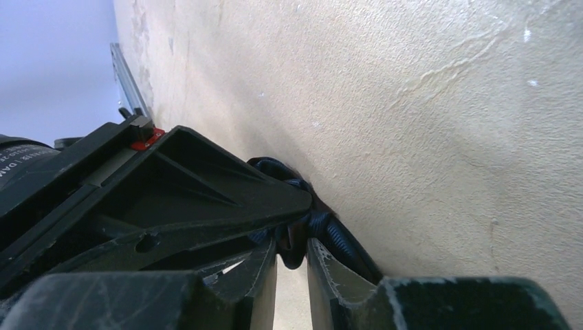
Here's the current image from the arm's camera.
Q: camera to the spot at pixel (551, 245) distance pls
In centimeters, please. A rough figure will do. Leave out the unit.
A: 8
Q: Compare the depth of the spot at pixel (467, 237) and the spot at pixel (71, 148); which is closer to the camera?
A: spot at pixel (467, 237)
Q: Next, the distance between the spot at pixel (49, 153) and the spot at pixel (71, 148). In centimeters, please. A rough figure will do. Leave out the unit.
A: 2
